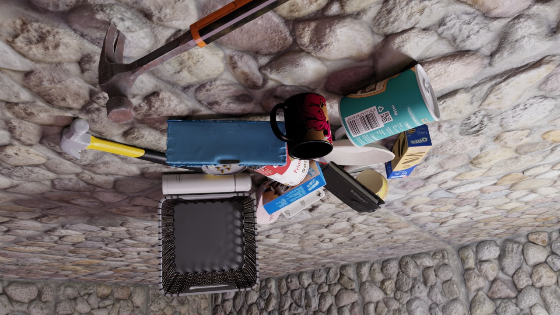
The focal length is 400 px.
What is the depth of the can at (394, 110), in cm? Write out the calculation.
Opposite edges: (335, 133), (436, 98)
Actual span across the line of sight ≈ 18.7 cm
Apparent span = √((436 − 335)² + (133 − 98)²) = 107 px
Depth = focal length × actual span / apparent span = 400 × 18.7 / 107 = 69.9 cm
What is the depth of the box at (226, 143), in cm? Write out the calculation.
Opposite edges: (166, 143), (286, 144)
Actual span across the line of sight ≈ 22.8 cm
Apparent span = √((286 − 166)² + (144 − 143)²) = 120 px
Depth = focal length × actual span / apparent span = 400 × 22.8 / 120 = 76.0 cm
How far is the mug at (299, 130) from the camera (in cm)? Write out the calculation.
Opposite edges: (302, 93), (302, 159)
Actual span across the line of sight ≈ 12.2 cm
Apparent span = 159 − 93 = 66 px
Depth = focal length × actual span / apparent span = 400 × 12.2 / 66 = 73.9 cm
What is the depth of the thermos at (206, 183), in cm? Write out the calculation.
Opposite edges: (161, 184), (252, 182)
Actual span across the line of sight ≈ 23.2 cm
Apparent span = √((252 − 161)² + (184 − 182)²) = 91 px
Depth = focal length × actual span / apparent span = 400 × 23.2 / 91 = 102.0 cm
